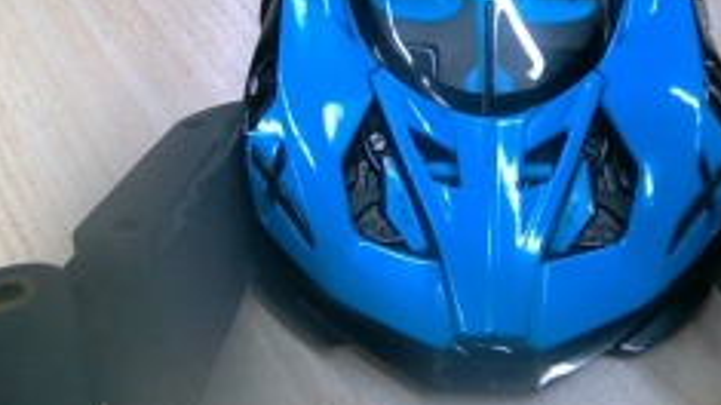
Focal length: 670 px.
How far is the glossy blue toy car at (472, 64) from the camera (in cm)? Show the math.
Physical span ≈ 5.7 cm
Opposite edges: (253, 64), (719, 64)
Span in the image = 719 − 253 = 466 px
Depth = focal length × physical span / span in the image = 670 × 5.7 / 466 = 8.2 cm
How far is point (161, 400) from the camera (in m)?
0.067
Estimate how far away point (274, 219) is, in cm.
7.6
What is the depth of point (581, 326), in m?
0.082
